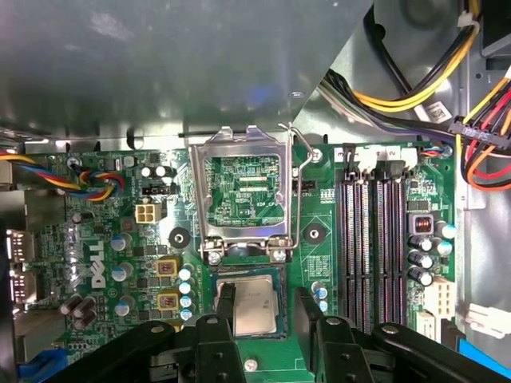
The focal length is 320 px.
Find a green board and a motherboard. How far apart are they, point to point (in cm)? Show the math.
Green board: pixel (314, 263), depth ≈ 17.8 cm
Motherboard: pixel (130, 259), depth ≈ 17.7 cm
Gap in the image plane ≈ 10.4 cm
Depth gap = 17.8 - 17.7 = 0.1 cm
Distance = √(gap in the image plane² + depth gap²) = √(10.4² + 0.1²) = 10.4 cm
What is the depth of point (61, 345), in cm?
17.8
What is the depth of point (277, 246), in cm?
17.1
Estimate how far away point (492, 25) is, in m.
0.170
